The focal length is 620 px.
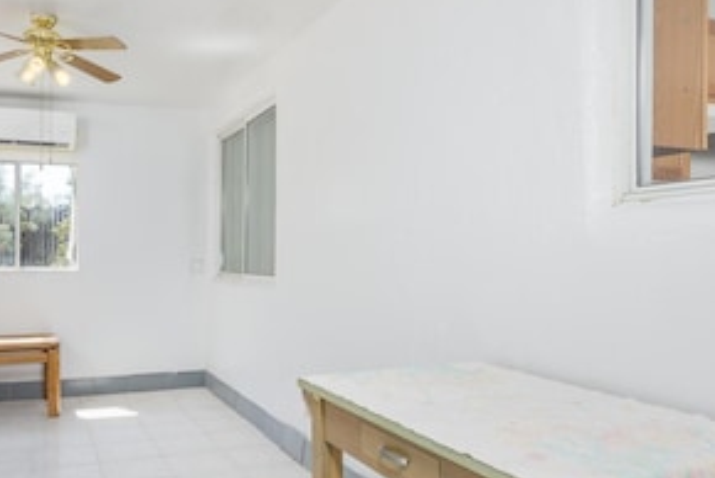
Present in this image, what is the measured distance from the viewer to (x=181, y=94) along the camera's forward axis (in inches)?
192

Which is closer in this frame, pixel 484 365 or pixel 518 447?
pixel 518 447

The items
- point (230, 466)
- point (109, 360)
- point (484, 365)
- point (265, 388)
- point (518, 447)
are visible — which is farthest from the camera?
point (109, 360)

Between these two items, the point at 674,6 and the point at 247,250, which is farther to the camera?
the point at 247,250

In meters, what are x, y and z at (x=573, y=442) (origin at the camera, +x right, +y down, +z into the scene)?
(0.41, 0.41, 1.31)

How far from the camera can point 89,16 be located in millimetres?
3139

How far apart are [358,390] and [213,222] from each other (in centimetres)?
373

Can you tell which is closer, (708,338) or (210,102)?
(708,338)

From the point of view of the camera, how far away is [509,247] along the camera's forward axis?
210cm

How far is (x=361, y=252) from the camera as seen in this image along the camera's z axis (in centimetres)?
292

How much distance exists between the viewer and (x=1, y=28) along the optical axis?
3192mm

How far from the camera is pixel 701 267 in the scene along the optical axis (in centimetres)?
157

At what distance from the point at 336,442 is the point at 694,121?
126cm

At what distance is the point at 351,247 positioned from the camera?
3003 mm

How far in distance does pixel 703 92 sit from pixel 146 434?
3559 millimetres

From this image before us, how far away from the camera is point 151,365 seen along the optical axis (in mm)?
5205

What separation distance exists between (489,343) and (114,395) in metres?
3.89

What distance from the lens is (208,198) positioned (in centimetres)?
525

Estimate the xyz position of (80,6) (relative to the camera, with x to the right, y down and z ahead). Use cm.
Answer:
(-144, -119, 299)

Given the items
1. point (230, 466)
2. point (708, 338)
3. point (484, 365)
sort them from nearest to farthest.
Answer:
point (708, 338)
point (484, 365)
point (230, 466)

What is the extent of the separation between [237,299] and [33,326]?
1832mm

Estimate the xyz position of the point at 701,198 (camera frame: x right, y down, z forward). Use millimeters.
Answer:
(777, -90, 1605)

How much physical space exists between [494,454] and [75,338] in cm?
458
